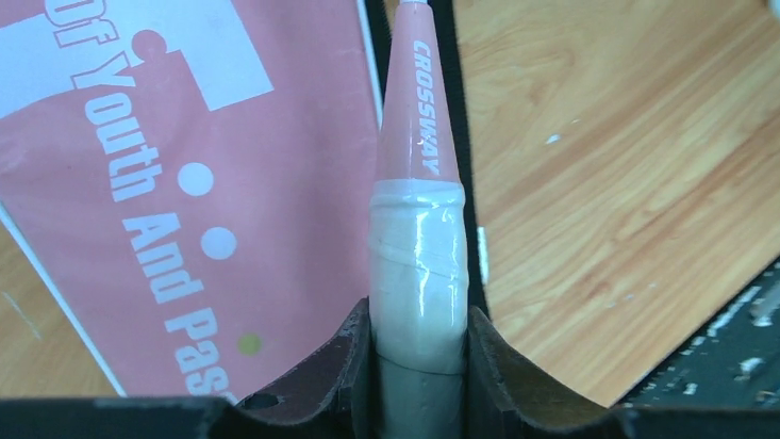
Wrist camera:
The range from the camera to the racket handle is 11.6 cm.
